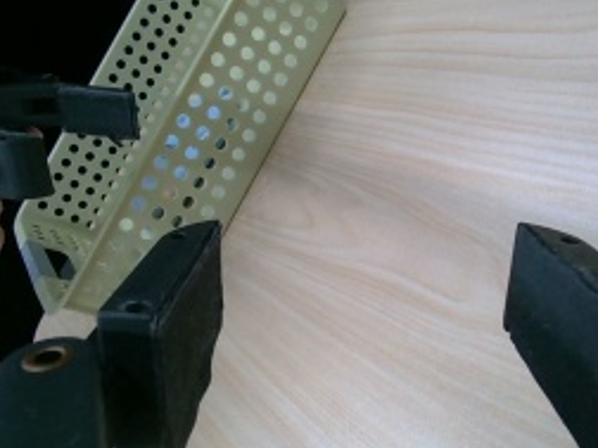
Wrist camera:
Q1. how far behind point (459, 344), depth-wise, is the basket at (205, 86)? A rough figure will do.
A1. About 11 centimetres.

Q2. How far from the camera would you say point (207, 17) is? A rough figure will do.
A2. The depth is 51 centimetres.

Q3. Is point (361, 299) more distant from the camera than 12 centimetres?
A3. yep

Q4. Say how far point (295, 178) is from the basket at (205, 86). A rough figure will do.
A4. ~8 centimetres

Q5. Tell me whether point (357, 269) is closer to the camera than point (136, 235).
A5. yep

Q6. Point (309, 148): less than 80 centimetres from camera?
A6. yep

